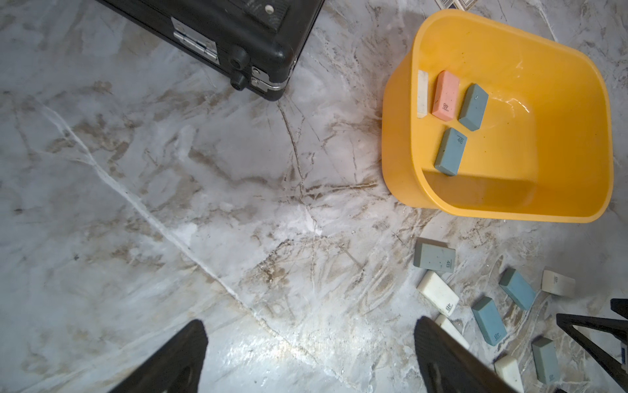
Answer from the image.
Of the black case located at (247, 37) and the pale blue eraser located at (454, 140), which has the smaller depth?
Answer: the black case
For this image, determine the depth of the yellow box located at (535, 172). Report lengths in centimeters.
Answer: 27.8 centimeters
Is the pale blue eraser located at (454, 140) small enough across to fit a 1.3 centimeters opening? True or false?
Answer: false
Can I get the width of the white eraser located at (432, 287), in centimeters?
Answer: 2.5 centimeters
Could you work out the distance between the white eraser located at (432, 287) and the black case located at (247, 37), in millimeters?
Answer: 265 millimeters
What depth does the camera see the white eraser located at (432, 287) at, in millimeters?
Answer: 231 millimeters
